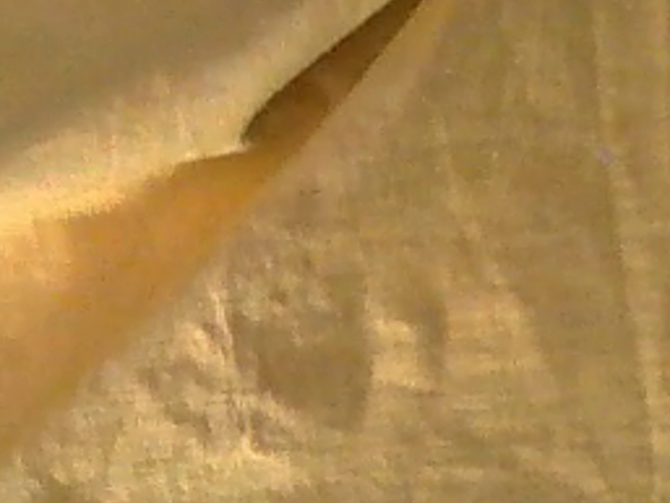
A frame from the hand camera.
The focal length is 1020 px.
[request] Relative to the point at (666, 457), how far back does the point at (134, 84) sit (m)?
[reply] 0.032
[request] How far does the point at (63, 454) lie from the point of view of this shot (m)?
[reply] 0.234
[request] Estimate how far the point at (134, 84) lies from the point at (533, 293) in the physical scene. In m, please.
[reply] 0.103
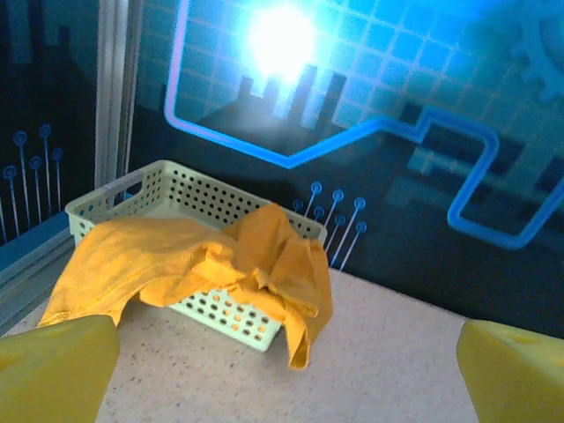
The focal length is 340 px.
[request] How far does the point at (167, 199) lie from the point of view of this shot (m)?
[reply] 0.588
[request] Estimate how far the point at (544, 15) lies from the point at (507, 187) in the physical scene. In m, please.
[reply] 0.217
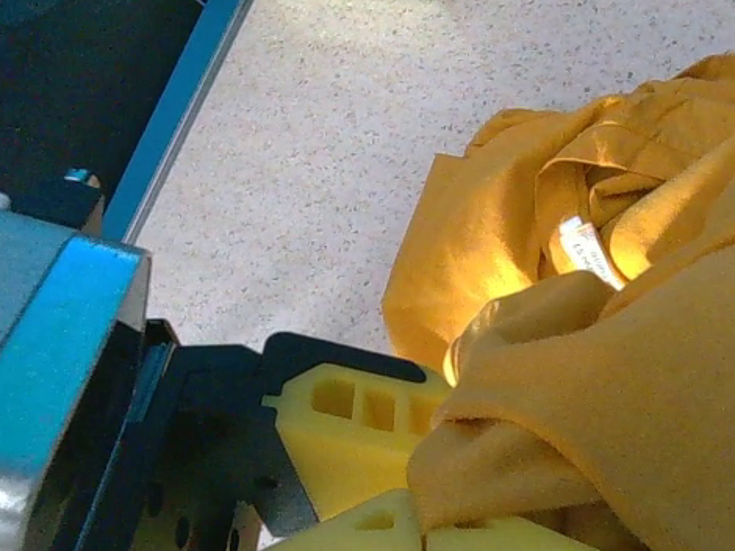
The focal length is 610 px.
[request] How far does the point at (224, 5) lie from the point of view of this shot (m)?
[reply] 0.706
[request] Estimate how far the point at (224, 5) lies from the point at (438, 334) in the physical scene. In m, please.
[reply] 0.543
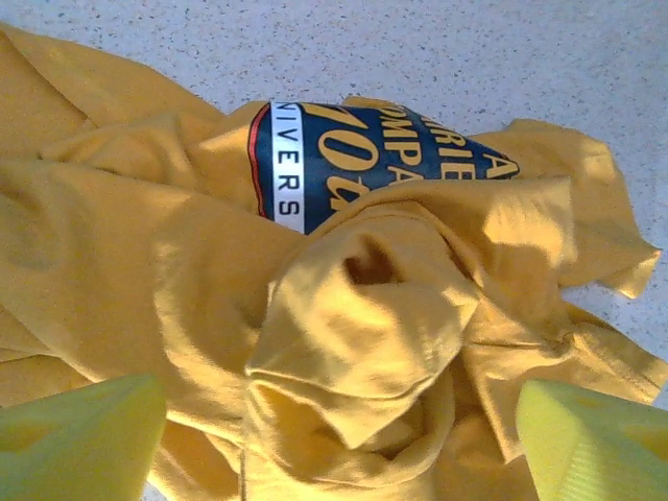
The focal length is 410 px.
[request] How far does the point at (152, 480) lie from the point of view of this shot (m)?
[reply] 0.188
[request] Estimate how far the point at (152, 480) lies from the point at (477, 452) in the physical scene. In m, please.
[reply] 0.166
